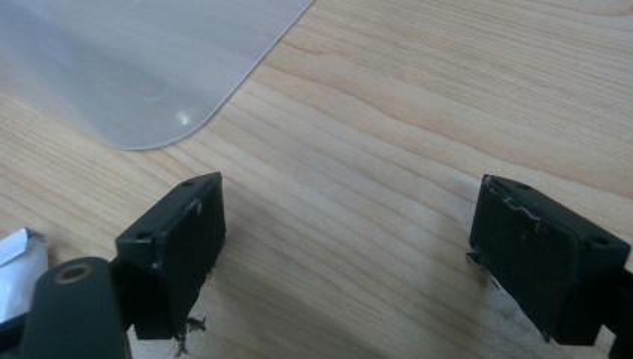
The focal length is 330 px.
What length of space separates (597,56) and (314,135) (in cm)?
13.1

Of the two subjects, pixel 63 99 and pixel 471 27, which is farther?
pixel 471 27

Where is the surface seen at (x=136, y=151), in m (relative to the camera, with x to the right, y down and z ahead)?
(-0.065, -0.010, 0.118)

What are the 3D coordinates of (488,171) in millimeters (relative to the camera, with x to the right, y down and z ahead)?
(62, -3, 114)

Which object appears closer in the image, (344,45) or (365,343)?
(365,343)

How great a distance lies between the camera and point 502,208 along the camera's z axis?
7.8 centimetres

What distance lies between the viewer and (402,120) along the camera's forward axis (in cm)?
12.4

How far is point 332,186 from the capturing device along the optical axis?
11.1cm

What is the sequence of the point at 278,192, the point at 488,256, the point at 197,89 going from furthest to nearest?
1. the point at 197,89
2. the point at 278,192
3. the point at 488,256

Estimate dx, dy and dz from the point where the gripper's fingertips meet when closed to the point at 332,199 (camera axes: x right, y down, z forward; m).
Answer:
(-0.003, -0.002, -0.003)

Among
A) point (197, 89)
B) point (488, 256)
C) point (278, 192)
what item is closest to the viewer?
point (488, 256)

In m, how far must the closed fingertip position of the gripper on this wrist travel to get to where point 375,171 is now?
0.02

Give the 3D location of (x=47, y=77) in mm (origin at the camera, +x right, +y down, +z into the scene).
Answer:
(-112, -43, 134)

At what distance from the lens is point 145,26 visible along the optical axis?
14.9cm

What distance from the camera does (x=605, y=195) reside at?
110mm

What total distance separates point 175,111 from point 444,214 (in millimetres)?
106

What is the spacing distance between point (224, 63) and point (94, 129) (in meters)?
0.06

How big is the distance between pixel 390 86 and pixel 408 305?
8.5 centimetres

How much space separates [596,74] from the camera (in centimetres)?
13.6

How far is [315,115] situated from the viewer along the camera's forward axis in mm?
125

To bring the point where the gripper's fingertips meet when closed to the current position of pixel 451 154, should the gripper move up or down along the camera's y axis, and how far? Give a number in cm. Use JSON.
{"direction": "up", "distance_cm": 1.7}

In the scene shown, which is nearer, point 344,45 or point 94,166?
point 94,166

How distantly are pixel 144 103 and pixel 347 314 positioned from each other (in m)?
0.11

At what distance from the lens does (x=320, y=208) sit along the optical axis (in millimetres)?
108

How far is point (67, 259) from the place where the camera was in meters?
0.10

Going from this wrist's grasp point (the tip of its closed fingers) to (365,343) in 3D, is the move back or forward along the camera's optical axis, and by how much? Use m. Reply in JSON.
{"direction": "back", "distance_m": 0.023}

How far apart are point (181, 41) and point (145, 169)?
0.07m
